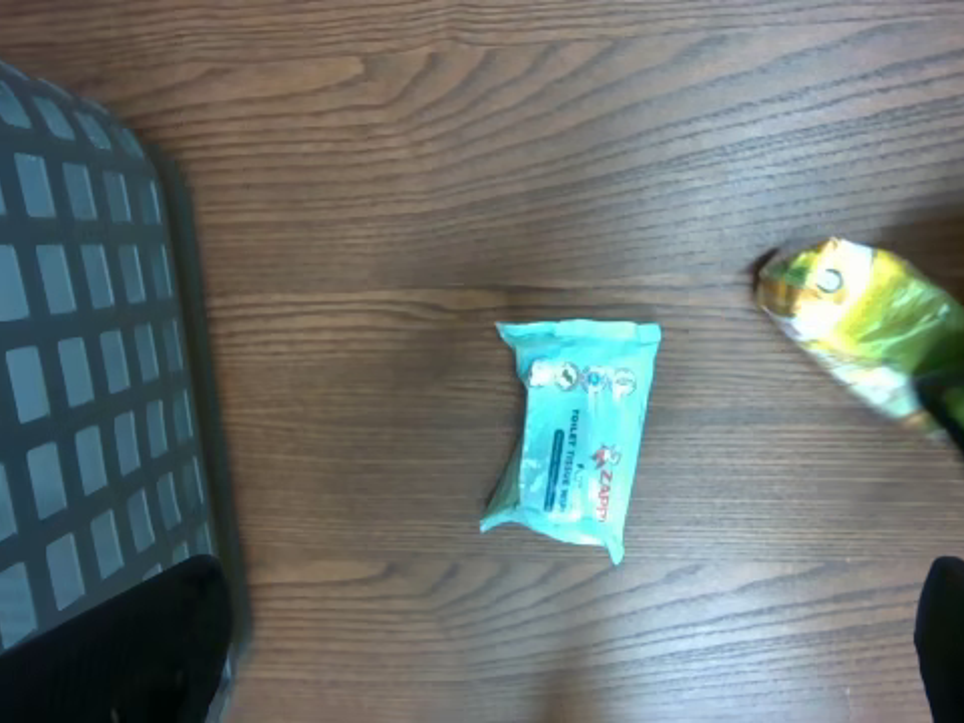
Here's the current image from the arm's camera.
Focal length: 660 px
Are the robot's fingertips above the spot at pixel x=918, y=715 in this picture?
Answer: Yes
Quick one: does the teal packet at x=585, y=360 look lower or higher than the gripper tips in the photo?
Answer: Higher
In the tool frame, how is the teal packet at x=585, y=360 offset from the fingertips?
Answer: Right 12 mm, then down 76 mm, then forward 235 mm
